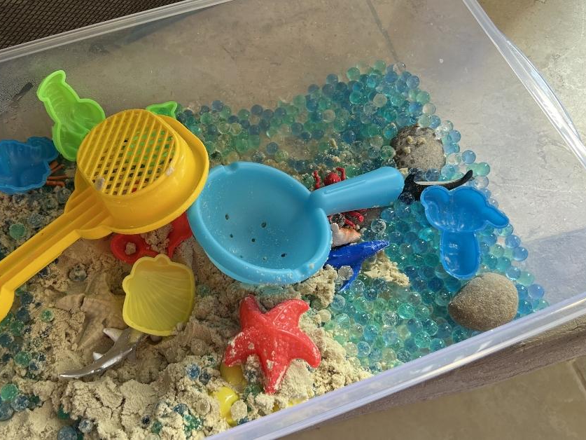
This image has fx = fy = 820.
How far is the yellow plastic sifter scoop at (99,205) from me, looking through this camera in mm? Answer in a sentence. The depth at the yellow plastic sifter scoop at (99,205) is 589 mm.
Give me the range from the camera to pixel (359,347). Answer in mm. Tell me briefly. In camera coordinates, pixel (359,347) has a depth of 581 mm.
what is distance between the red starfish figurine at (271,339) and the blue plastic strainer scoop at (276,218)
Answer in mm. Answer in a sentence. The distance separating the red starfish figurine at (271,339) and the blue plastic strainer scoop at (276,218) is roughly 106 mm.
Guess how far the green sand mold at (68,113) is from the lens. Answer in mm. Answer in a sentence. The depth of the green sand mold at (68,113) is 628 mm.
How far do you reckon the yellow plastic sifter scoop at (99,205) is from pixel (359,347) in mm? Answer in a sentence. Going straight from the yellow plastic sifter scoop at (99,205) to pixel (359,347) covers 211 mm.
